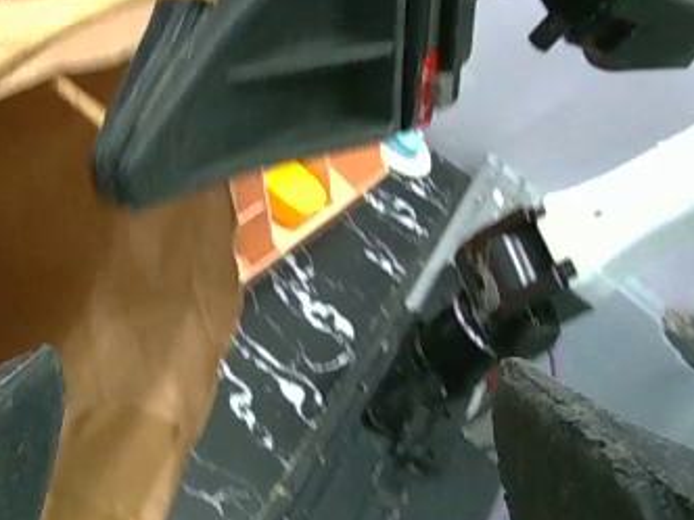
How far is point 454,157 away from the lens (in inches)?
33.85

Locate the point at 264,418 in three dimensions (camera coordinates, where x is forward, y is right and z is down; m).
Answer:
(0.532, -0.054, 0.104)

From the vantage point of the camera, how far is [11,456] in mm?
118

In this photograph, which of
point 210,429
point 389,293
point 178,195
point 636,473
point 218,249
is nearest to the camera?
point 636,473

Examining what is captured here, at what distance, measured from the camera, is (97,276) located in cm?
33.9

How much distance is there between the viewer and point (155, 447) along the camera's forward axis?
0.303 metres

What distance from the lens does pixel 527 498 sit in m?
0.126

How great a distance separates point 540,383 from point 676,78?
713mm

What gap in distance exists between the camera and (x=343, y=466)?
0.545 m

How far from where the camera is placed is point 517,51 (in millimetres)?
786

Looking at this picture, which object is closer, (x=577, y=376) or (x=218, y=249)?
(x=218, y=249)

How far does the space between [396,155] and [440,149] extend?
10.0 centimetres

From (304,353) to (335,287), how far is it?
0.075 meters

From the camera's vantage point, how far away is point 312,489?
0.521m

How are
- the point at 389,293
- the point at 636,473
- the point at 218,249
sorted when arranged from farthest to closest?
the point at 389,293 → the point at 218,249 → the point at 636,473

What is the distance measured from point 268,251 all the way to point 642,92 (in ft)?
1.372

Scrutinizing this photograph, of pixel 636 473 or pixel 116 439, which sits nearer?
pixel 636 473

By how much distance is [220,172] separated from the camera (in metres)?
0.192

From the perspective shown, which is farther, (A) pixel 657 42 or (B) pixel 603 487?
(A) pixel 657 42

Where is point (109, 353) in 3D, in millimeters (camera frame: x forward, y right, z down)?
(327, -97, 38)

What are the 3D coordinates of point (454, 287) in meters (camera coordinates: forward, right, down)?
(0.716, 0.091, 0.023)

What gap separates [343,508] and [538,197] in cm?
45.9
